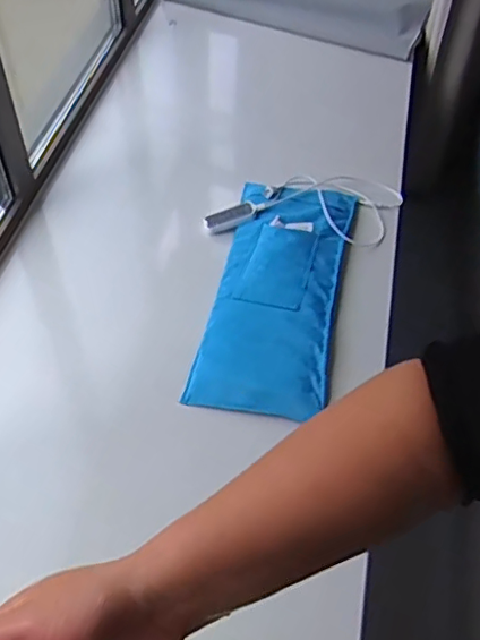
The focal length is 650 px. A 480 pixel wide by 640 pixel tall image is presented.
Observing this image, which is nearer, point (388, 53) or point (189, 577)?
point (189, 577)

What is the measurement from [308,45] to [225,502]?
6.956 feet

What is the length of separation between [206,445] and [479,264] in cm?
103.6

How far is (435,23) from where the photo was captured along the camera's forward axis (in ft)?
7.029

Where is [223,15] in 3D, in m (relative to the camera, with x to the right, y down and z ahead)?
(-0.058, -1.061, 2.330)

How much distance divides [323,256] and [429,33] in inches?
45.48

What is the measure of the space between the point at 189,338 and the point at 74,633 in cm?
197.8

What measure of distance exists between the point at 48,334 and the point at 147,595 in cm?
165.9

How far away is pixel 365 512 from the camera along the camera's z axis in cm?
37.4

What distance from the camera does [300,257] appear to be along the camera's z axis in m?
1.398

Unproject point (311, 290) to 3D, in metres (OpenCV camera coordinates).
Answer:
(0.149, -0.060, 1.363)

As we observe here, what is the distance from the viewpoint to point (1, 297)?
1800 millimetres

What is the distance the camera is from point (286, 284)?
4.452 ft

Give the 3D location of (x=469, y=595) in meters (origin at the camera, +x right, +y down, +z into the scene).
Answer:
(0.444, 0.533, 1.249)

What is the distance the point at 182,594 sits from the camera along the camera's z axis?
0.366 m

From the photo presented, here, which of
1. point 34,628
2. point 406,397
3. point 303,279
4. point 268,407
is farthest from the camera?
point 303,279

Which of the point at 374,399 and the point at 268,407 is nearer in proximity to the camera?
the point at 374,399

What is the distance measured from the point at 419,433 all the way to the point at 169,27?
2266 millimetres

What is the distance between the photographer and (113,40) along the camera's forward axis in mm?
2204

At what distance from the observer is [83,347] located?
2.006 m

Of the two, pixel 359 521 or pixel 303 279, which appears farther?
pixel 303 279

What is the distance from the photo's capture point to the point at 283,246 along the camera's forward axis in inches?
55.83

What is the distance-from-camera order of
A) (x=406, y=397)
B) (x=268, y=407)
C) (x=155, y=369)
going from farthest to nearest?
1. (x=155, y=369)
2. (x=268, y=407)
3. (x=406, y=397)
